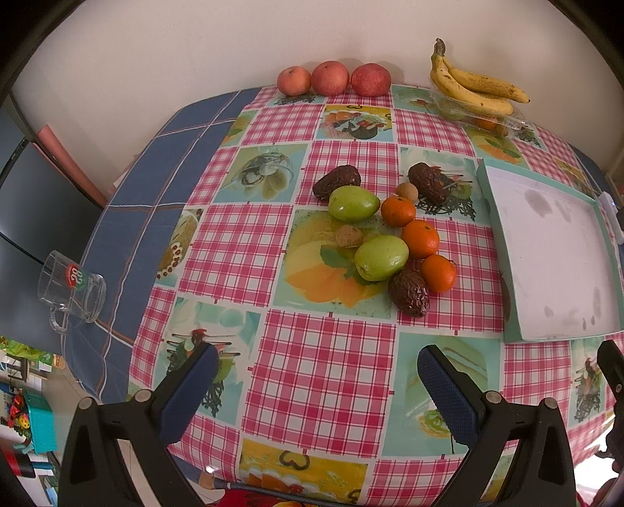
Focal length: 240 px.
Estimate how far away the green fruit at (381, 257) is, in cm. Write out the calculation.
True span ≈ 3.7 cm
Endpoints: (369, 240), (393, 274)
Span in pixels = √((393 - 369)² + (274 - 240)²) = 42 px
Distance from the camera = focal length · true span / span in pixels = 240 · 3.7 / 42 = 21.1 cm
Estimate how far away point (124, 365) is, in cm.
22.6
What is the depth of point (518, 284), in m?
0.198
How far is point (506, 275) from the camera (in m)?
0.188
